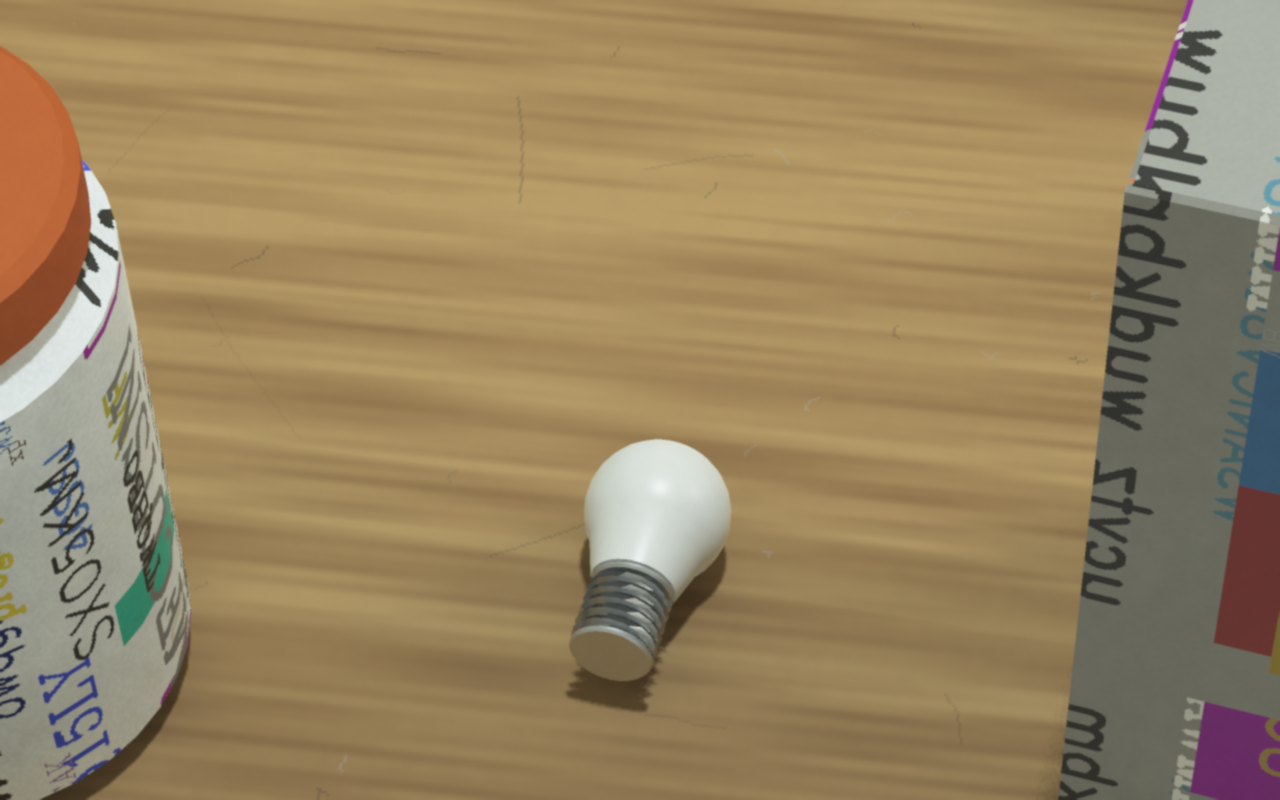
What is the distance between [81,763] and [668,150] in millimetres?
165

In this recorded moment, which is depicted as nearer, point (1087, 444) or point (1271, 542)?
point (1271, 542)

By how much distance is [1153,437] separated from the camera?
0.458 meters

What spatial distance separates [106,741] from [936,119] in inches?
7.71

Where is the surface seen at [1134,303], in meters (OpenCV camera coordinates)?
(0.059, -0.012, 0.440)

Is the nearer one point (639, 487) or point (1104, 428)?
point (1104, 428)

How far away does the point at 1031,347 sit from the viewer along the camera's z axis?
2.072 ft

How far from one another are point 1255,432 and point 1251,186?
0.039 m

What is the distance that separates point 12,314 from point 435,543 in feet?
0.408

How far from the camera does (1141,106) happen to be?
667 millimetres

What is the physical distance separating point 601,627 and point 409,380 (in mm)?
77

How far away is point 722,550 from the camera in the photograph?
60.6 cm

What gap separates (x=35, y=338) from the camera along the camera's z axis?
51.1 centimetres

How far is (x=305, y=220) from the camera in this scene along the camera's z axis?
2.149 feet

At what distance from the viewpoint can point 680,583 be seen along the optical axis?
0.585 meters

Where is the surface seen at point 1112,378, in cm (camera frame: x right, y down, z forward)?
(5.8, -0.3, 45.2)

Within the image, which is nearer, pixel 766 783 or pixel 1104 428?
pixel 1104 428

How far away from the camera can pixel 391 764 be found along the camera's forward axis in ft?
1.904

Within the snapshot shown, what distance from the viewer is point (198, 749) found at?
1.913ft

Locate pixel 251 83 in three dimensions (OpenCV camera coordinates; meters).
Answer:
(-0.071, -0.058, 0.677)

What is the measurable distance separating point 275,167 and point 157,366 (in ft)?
0.163

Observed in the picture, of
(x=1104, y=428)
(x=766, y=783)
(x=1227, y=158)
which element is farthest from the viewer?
(x=766, y=783)

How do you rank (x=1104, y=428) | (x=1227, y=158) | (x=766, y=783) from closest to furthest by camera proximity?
(x=1227, y=158)
(x=1104, y=428)
(x=766, y=783)
